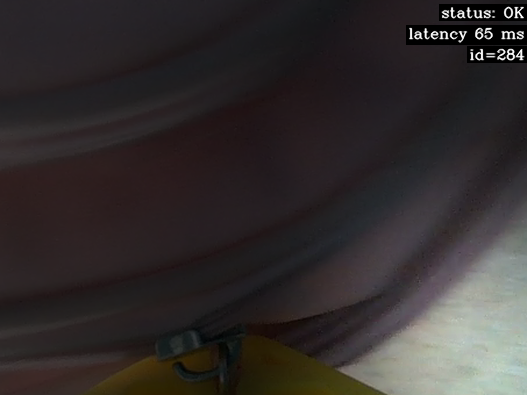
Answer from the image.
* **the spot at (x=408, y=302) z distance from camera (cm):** 15.7
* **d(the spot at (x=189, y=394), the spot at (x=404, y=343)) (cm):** 11.6
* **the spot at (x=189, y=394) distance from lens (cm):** 7.2
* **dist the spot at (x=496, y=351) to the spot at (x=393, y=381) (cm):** 3.7
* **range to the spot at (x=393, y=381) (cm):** 17.2
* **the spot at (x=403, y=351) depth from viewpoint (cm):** 16.9
